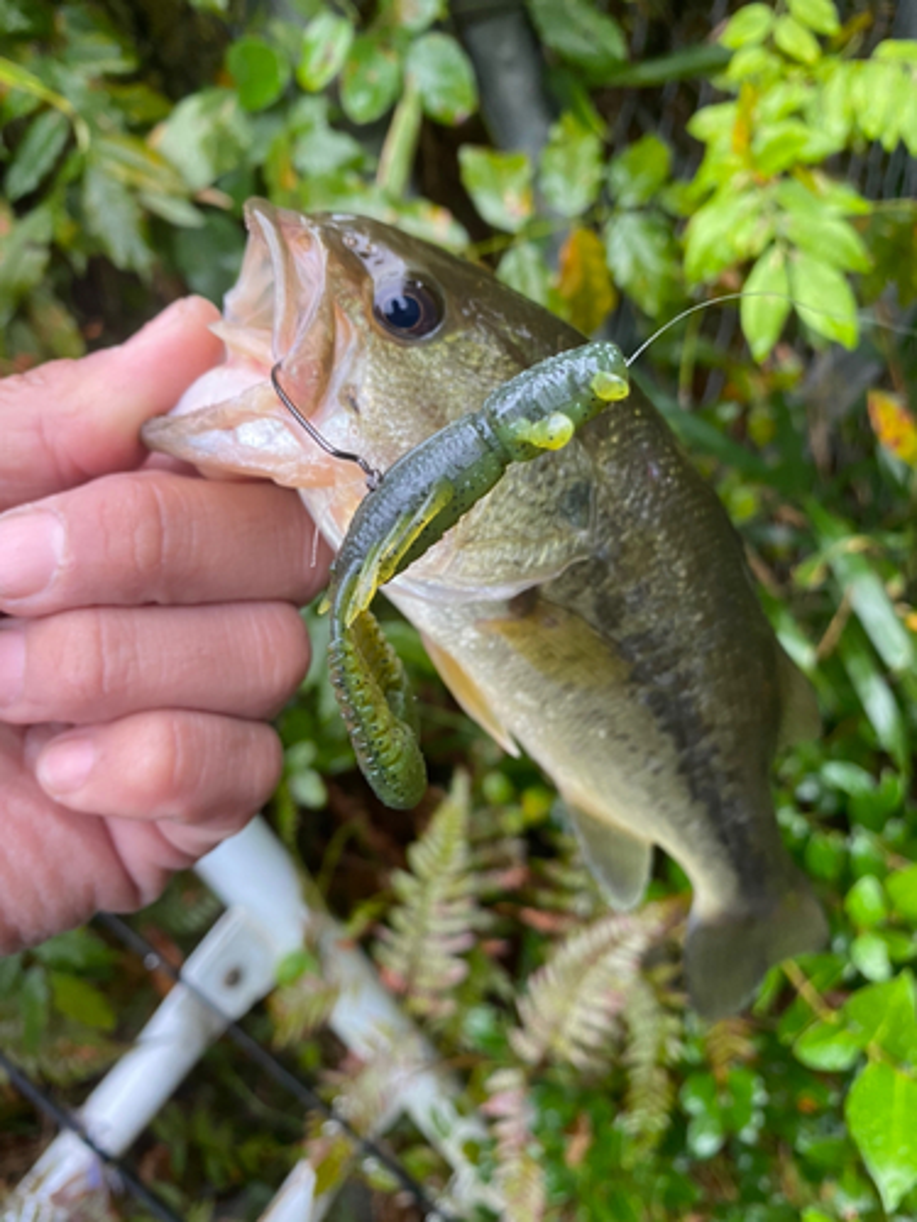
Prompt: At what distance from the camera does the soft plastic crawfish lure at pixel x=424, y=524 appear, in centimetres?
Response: About 14.2 cm.

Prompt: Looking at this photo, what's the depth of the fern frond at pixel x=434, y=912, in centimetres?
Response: About 38.2 cm.

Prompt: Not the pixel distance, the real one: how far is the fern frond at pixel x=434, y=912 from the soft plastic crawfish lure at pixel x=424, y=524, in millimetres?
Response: About 270 mm.

